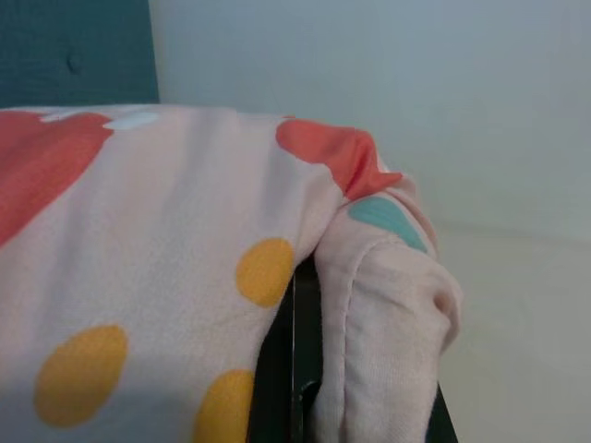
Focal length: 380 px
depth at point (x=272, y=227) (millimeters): 78
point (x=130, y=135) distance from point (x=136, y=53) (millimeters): 573
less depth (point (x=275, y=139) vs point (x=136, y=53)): point (x=275, y=139)
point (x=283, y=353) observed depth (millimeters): 66
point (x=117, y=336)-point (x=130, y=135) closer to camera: point (x=117, y=336)
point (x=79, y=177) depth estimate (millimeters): 80
